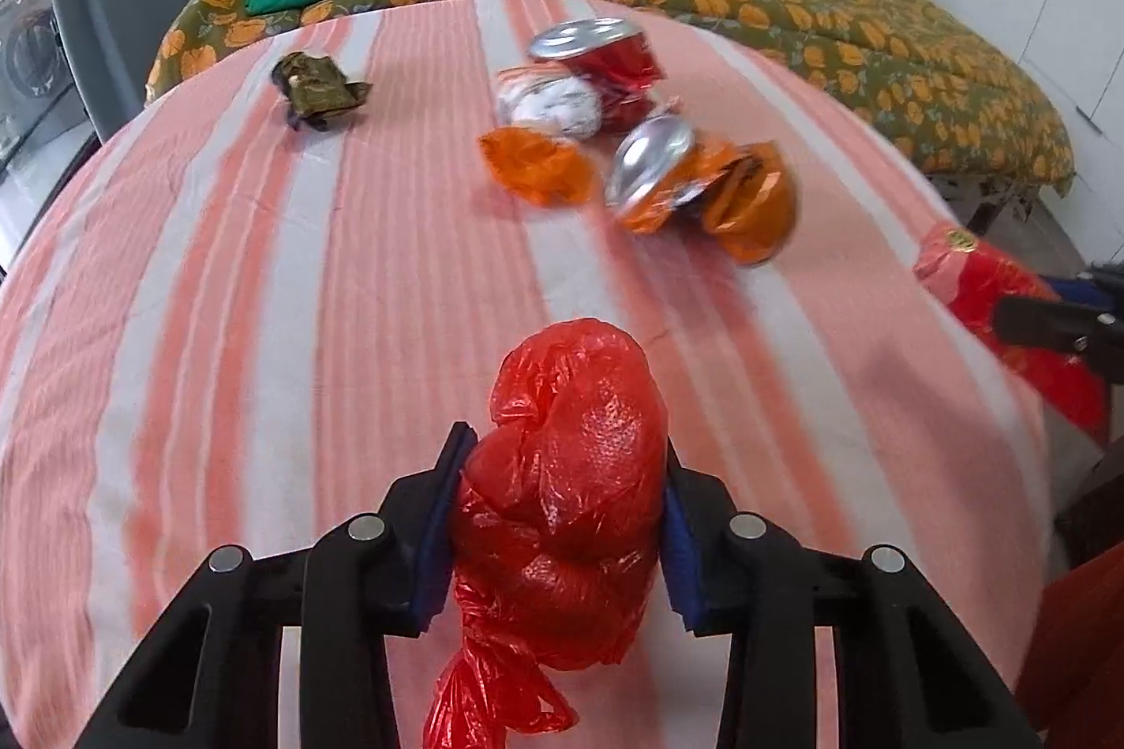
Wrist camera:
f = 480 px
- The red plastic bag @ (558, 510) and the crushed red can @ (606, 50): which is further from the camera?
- the crushed red can
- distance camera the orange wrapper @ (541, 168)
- about 19.8 centimeters
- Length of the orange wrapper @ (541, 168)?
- about 5.1 centimeters
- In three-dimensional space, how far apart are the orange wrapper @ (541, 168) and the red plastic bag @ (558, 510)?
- about 15.0 centimeters
